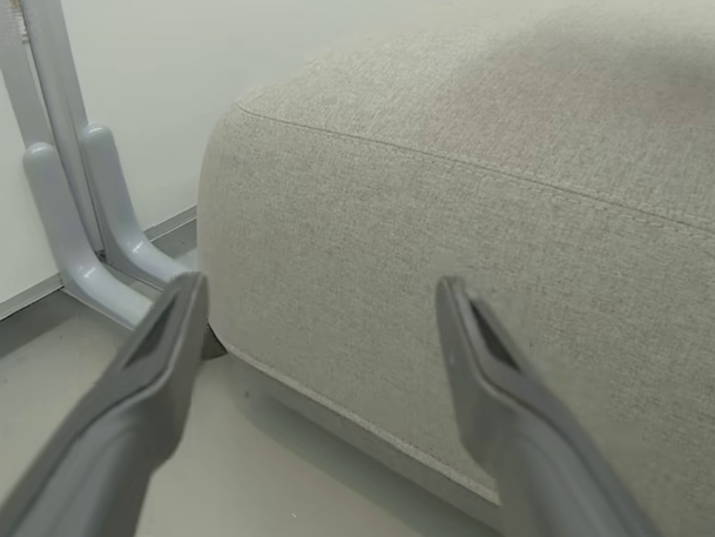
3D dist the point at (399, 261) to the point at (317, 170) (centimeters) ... 8
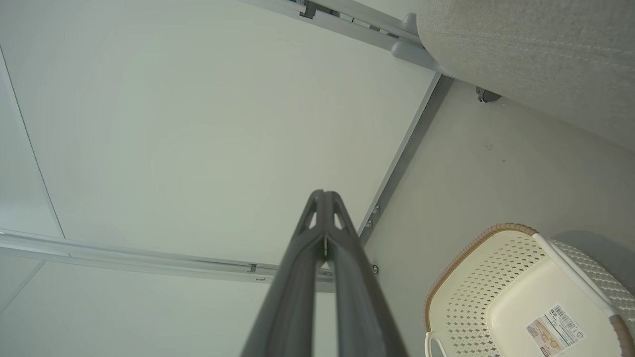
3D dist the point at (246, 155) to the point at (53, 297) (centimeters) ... 77
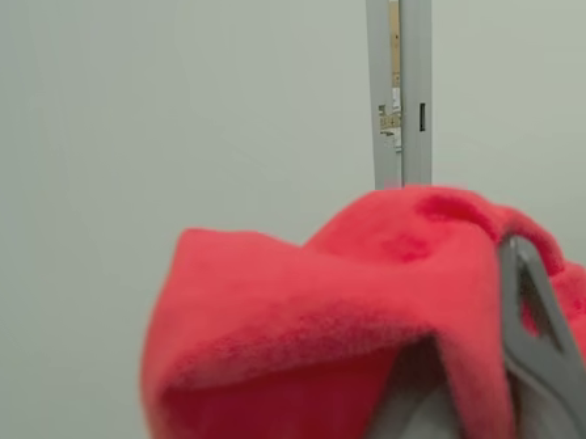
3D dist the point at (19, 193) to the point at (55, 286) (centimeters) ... 10
